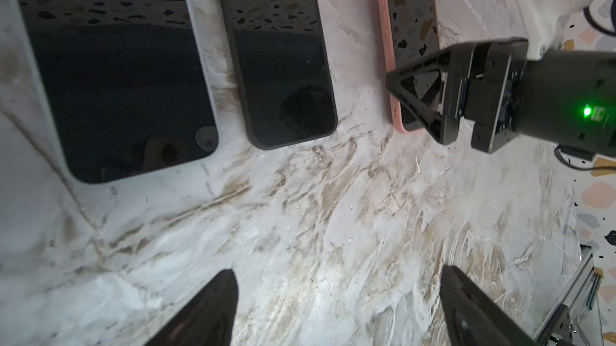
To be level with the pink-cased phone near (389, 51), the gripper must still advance 7.6 inches.
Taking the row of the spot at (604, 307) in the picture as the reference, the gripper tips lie above it.
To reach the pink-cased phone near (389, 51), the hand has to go right.
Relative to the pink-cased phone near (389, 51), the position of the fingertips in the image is lower.
